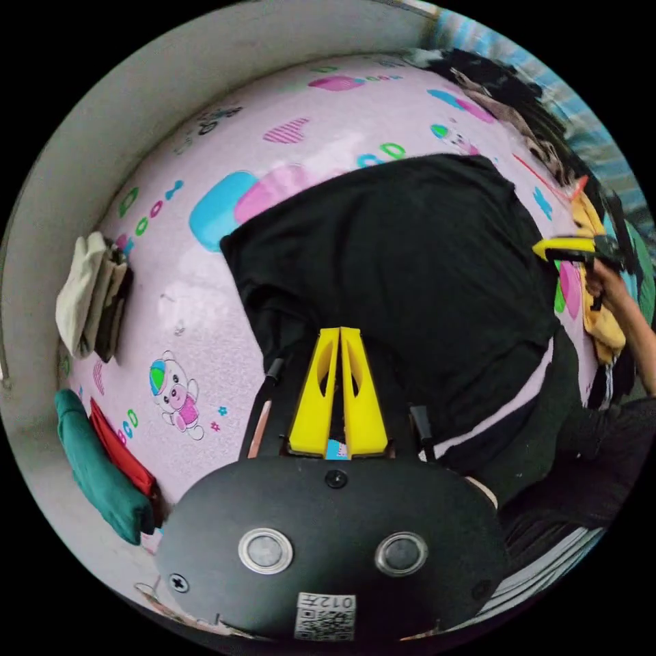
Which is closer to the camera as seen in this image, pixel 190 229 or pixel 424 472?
pixel 424 472

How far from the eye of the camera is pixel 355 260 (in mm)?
200

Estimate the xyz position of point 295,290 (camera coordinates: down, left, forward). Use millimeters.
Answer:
(-47, 38, 201)

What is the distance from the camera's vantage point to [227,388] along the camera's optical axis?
0.698 ft

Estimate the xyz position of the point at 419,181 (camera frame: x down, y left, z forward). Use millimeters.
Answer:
(-205, -119, 195)

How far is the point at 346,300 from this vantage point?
202mm

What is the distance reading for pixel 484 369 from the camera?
194 millimetres

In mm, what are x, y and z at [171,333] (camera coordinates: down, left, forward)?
(0, 224, 216)

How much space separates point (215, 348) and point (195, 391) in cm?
7.1

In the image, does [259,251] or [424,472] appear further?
[259,251]

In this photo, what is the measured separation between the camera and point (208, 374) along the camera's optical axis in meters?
0.214

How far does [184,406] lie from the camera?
0.217 metres

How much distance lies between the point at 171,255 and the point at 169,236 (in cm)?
3.9

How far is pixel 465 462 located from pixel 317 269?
31.3cm

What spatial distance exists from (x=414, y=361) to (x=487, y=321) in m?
0.113

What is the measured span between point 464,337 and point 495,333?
54 millimetres

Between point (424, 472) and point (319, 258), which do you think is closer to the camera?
point (424, 472)

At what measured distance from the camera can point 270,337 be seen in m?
0.206

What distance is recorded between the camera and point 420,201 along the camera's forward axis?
7.70 inches

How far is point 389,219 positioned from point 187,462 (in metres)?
0.462

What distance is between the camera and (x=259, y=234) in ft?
0.664
